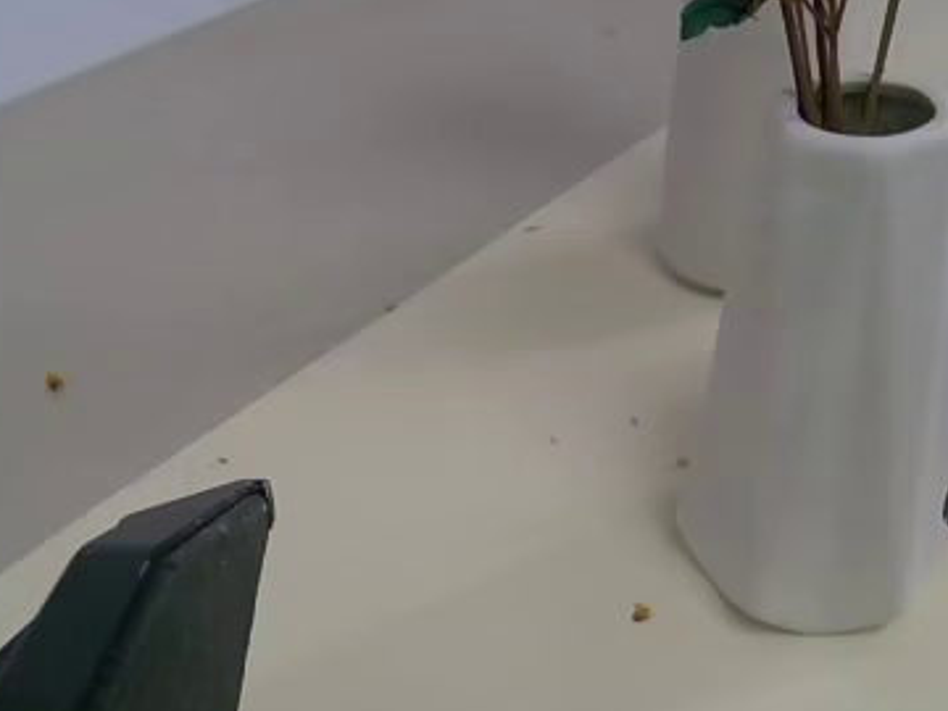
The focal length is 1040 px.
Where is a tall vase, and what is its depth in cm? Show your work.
Pixel: (828, 441)
Edge pixels: (785, 628), (909, 89)
Apparent size = √((909 − 785)² + (628 − 89)²) = 553 px
Physical size ≈ 14.5 cm
Depth = focal length × physical size / apparent size = 1040 × 14.5 / 553 = 27.3 cm
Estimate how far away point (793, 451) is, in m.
0.257
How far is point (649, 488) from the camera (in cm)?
34.7
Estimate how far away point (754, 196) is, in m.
0.241
